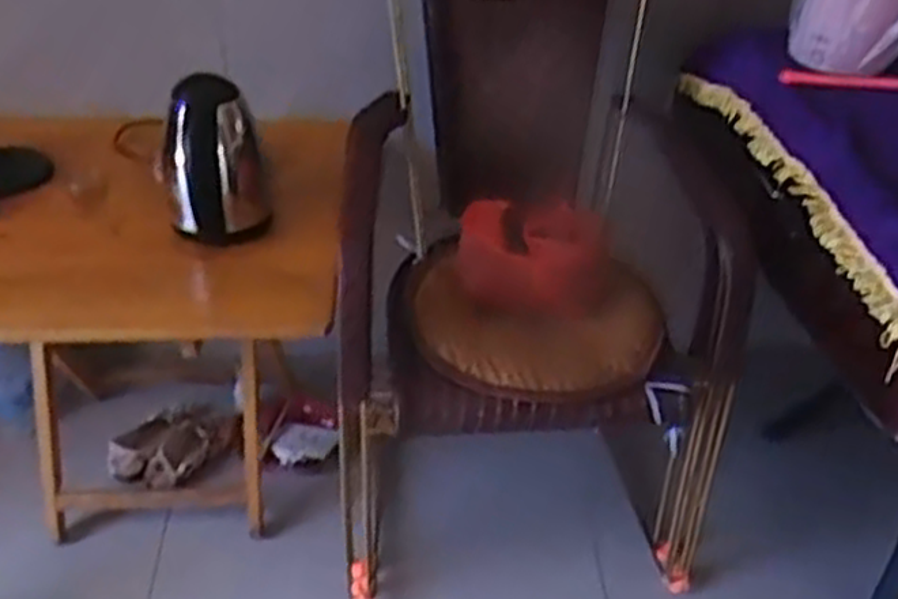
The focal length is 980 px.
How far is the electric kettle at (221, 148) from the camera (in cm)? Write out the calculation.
Edges: (190, 73), (229, 243)
Real size ≈ 25.2 cm
Size in the image = √((229 - 190)² + (243 - 73)²) = 174 px
Depth = focal length × real size / size in the image = 980 × 25.2 / 174 = 141.9 cm
